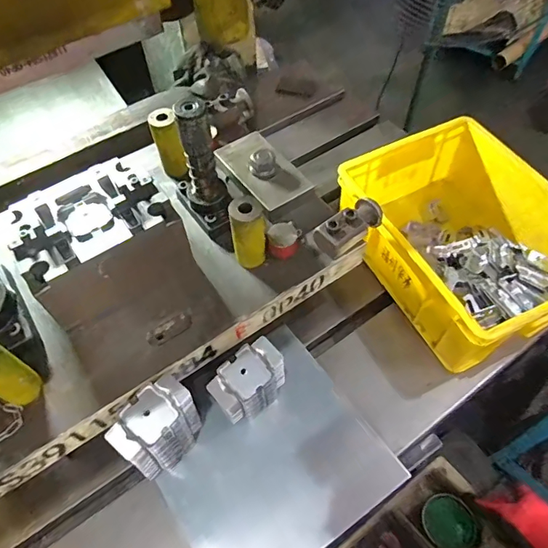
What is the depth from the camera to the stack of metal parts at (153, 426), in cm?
52.9
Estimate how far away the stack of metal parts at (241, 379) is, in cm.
57.4
